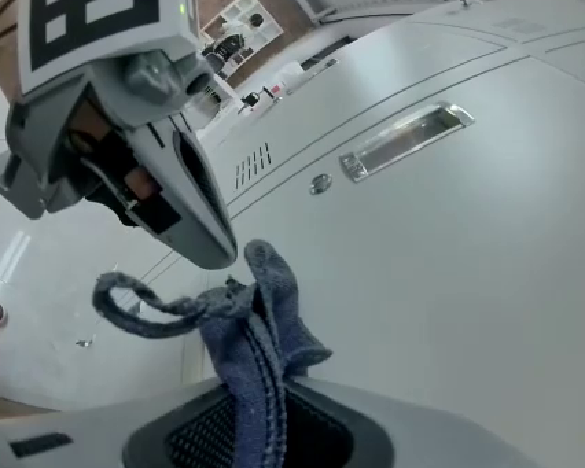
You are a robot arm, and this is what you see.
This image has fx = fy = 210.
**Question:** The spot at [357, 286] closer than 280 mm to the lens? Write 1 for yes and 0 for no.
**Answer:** 1

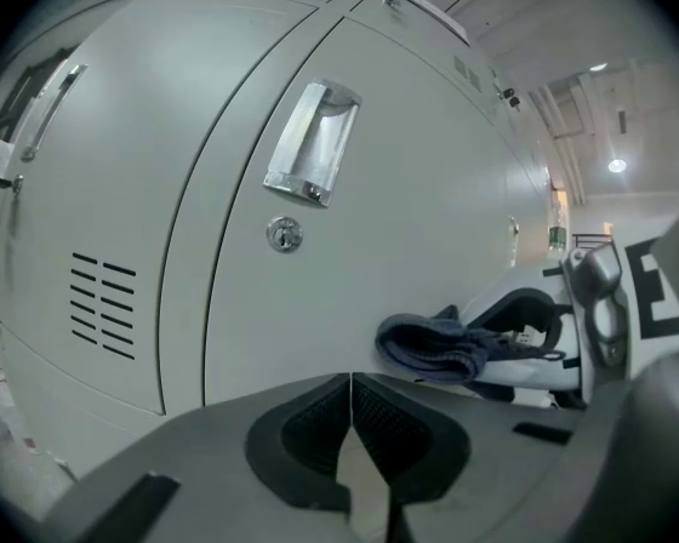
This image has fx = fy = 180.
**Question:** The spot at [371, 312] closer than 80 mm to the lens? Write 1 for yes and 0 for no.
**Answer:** 0

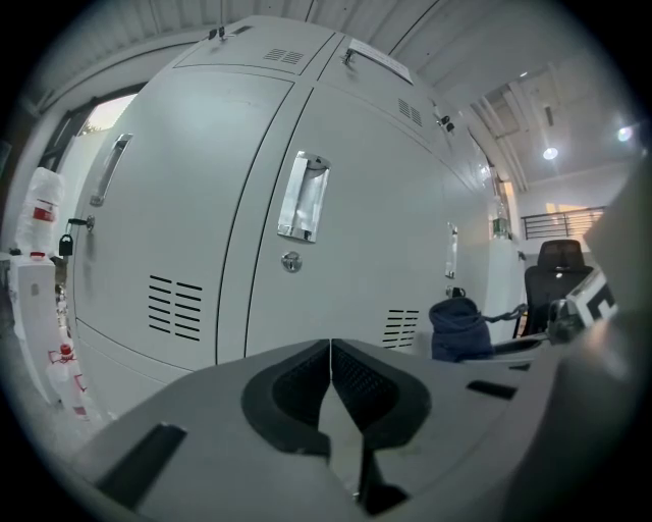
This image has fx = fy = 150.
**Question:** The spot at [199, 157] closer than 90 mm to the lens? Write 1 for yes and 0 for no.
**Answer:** 0

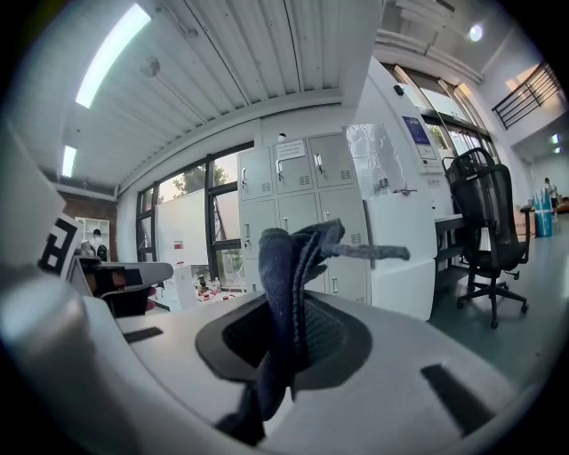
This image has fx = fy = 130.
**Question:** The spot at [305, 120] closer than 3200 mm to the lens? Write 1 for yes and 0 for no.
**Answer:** 1

